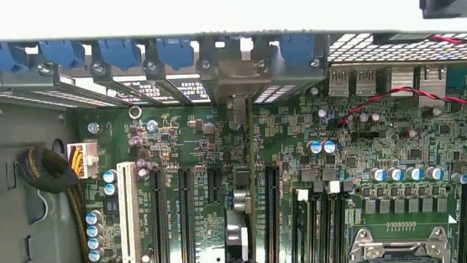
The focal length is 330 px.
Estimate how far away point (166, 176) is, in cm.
23.7
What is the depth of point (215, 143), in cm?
23.5
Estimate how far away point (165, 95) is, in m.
0.183
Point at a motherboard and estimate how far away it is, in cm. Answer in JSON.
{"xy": [346, 209], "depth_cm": 24.0}
